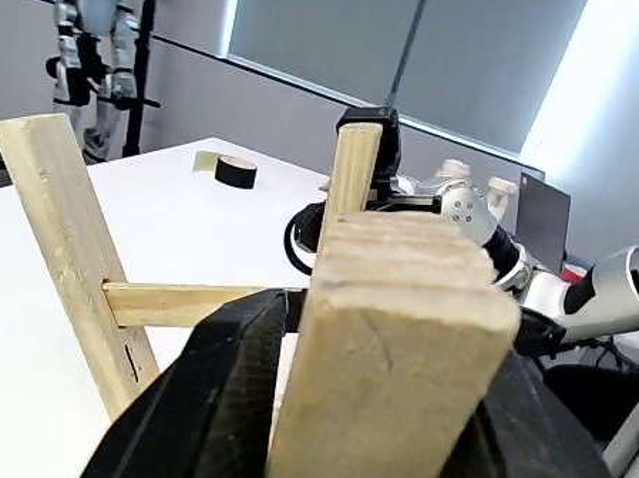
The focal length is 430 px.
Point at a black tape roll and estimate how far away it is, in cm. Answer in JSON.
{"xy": [235, 171], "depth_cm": 92.9}
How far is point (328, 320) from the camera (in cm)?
5.7
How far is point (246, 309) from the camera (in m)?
0.09
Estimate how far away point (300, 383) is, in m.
0.06
